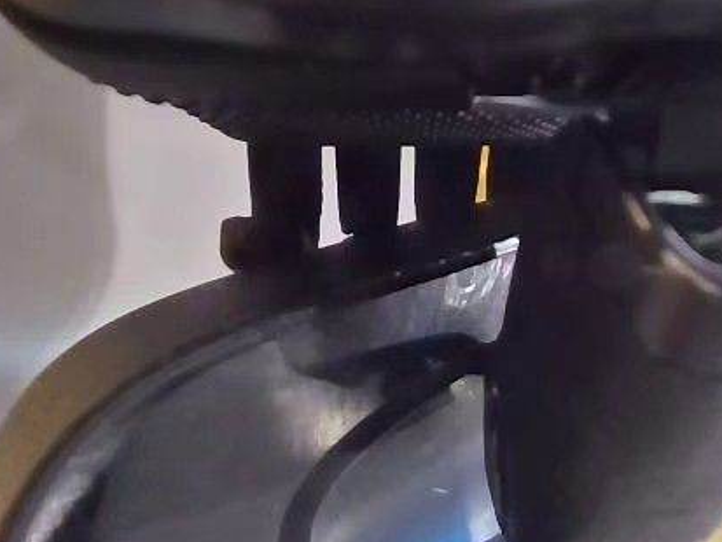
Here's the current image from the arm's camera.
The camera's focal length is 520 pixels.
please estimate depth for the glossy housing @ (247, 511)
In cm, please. 8.9 centimetres
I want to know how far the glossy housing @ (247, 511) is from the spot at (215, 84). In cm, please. 6.8 centimetres
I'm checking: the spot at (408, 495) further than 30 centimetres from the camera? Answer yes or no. no
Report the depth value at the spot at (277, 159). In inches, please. 3.8 inches
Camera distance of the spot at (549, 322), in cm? 6.2 centimetres
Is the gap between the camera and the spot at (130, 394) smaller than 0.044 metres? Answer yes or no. no
